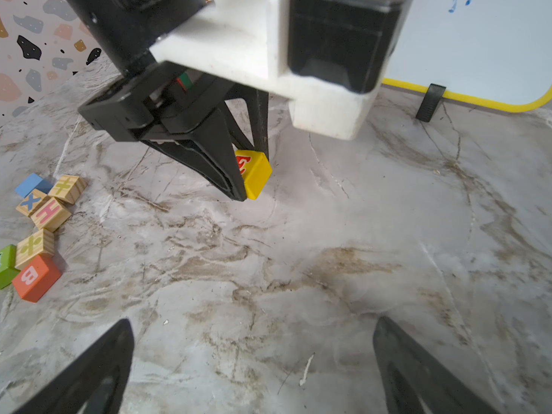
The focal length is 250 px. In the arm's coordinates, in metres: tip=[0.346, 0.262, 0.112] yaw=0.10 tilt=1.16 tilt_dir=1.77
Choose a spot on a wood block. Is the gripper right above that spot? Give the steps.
Wood block: at (38, 244)
Spot straight below the gripper: (286, 363)
Gap right in the image ≈ -0.245 m
Gap up in the image ≈ 0.098 m
Image right, in the arm's axes = (cos(yaw), sin(yaw)) = (cos(0.10), sin(0.10)) = (0.995, 0.100)
Image up, in the arm's axes = (-sin(yaw), cos(yaw)) = (-0.100, 0.995)
Move = gap right × image right + gap up × image up = -0.245 × (0.995, 0.100) + 0.098 × (-0.100, 0.995) = (-0.254, 0.073) m
Target = tip + move = (0.346, 0.262) + (-0.254, 0.073) = (0.092, 0.335) m
Distance to move = √((-0.254)² + 0.073²) = 0.264 m
Lined up (within 0.02 m)? 0.264 ≥ 0.02, so no
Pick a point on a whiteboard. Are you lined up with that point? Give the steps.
Whiteboard: at (501, 47)
Spot straight below the gripper: (286, 363)
Gap right in the image ≈ 0.195 m
Gap up in the image ≈ 0.188 m
Image right, in the arm's axes = (cos(yaw), sin(yaw)) = (cos(0.10), sin(0.10)) = (0.995, 0.100)
Image up, in the arm's axes = (-sin(yaw), cos(yaw)) = (-0.100, 0.995)
Move = gap right × image right + gap up × image up = 0.195 × (0.995, 0.100) + 0.188 × (-0.100, 0.995) = (0.175, 0.207) m
Target = tip + move = (0.346, 0.262) + (0.175, 0.207) = (0.521, 0.469) m
Distance to move = √(0.175² + 0.207²) = 0.271 m
Lined up (within 0.02 m)? 0.271 ≥ 0.02, so no
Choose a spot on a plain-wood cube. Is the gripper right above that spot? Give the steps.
Plain-wood cube: at (68, 189)
Spot straight below the gripper: (286, 363)
Gap right in the image ≈ -0.240 m
Gap up in the image ≈ 0.162 m
Image right, in the arm's axes = (cos(yaw), sin(yaw)) = (cos(0.10), sin(0.10)) = (0.995, 0.100)
Image up, in the arm's axes = (-sin(yaw), cos(yaw)) = (-0.100, 0.995)
Move = gap right × image right + gap up × image up = -0.240 × (0.995, 0.100) + 0.162 × (-0.100, 0.995) = (-0.255, 0.137) m
Target = tip + move = (0.346, 0.262) + (-0.255, 0.137) = (0.091, 0.399) m
Distance to move = √((-0.255)² + 0.137²) = 0.289 m
Lined up (within 0.02 m)? 0.289 ≥ 0.02, so no
